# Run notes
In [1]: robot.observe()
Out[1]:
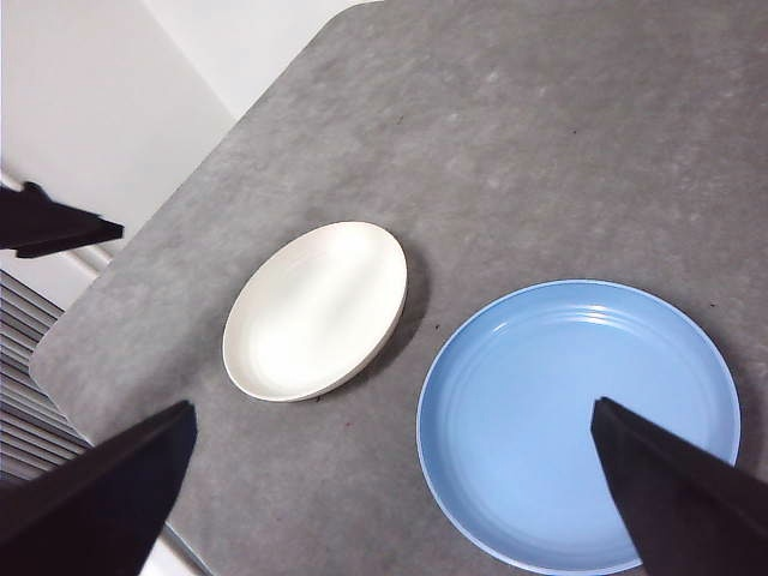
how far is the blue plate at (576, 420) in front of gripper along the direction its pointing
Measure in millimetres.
201

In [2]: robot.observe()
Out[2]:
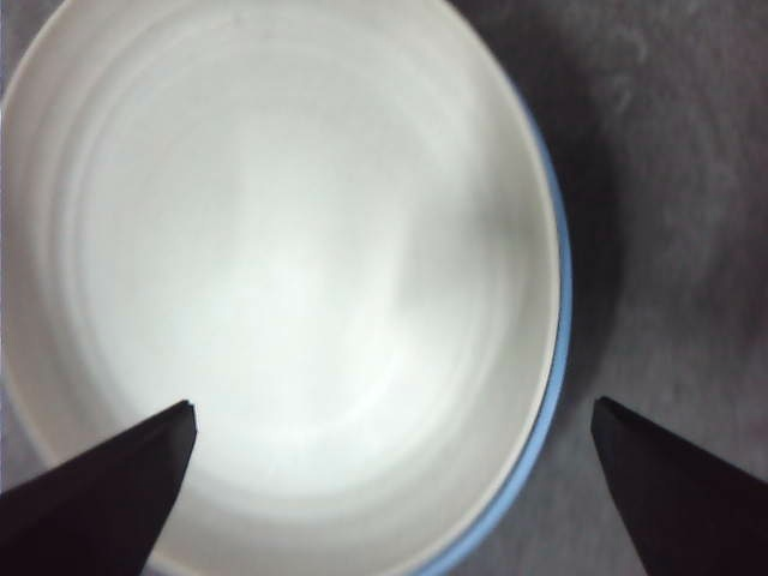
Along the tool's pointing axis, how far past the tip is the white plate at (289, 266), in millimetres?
78

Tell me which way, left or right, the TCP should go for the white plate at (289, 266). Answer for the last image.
left

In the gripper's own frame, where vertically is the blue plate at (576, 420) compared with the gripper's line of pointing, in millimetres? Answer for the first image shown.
142 down

